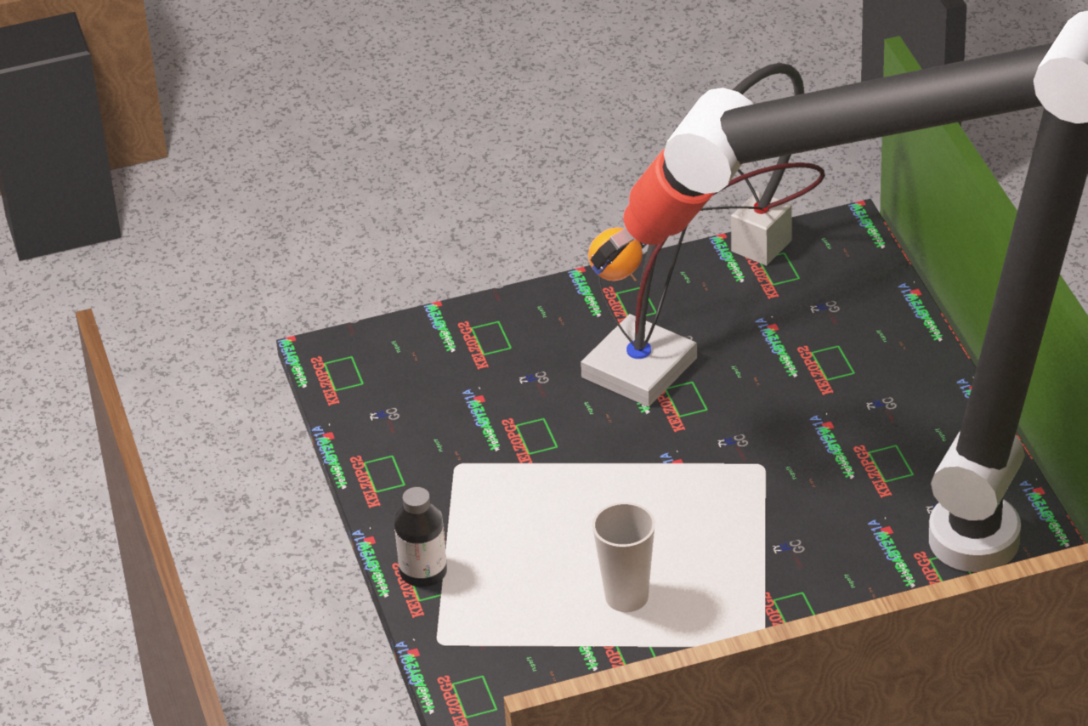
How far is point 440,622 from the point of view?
147.78 inches

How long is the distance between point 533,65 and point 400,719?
1.46 m

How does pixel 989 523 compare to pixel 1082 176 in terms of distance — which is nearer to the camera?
pixel 1082 176

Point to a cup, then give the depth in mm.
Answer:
(625, 553), 3677 mm

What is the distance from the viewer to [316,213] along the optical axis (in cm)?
526.4

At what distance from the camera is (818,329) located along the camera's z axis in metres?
4.09

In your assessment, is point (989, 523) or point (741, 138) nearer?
point (741, 138)

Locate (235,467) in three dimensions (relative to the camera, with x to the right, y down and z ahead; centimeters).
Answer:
(-44.8, 15.1, 483.8)

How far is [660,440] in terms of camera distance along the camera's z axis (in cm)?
396.0

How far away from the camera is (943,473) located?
12.141ft

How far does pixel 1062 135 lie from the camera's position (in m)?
3.34

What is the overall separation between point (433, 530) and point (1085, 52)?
948 millimetres

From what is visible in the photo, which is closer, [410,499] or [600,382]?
[410,499]

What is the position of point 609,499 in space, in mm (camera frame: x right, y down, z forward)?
(76, 159, 3889)

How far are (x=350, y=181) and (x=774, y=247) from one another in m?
1.29

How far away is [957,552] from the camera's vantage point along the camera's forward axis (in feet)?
12.32

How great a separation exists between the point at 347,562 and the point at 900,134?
1.05 m

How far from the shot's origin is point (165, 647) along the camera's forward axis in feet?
12.69
